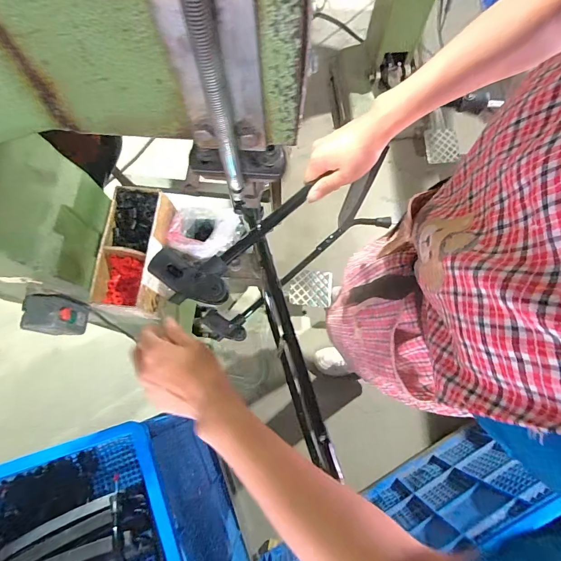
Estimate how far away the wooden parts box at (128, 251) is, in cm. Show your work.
Opposite edges: (150, 189), (125, 313)
Actual size: about 20.1 cm
Apparent size = sqrt((150 - 125)^2 + (313 - 189)^2) = 126 px
Focal length: about 350 px
Distance = focal length * actual size / apparent size = 350 * 20.1 / 126 = 55.8 cm
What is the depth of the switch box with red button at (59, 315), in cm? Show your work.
Opposite edges: (22, 310), (88, 319)
Actual size: about 10.6 cm
Apparent size = sqrt((88 - 22)^2 + (319 - 310)^2) = 67 px
Distance = focal length * actual size / apparent size = 350 * 10.6 / 67 = 55.4 cm
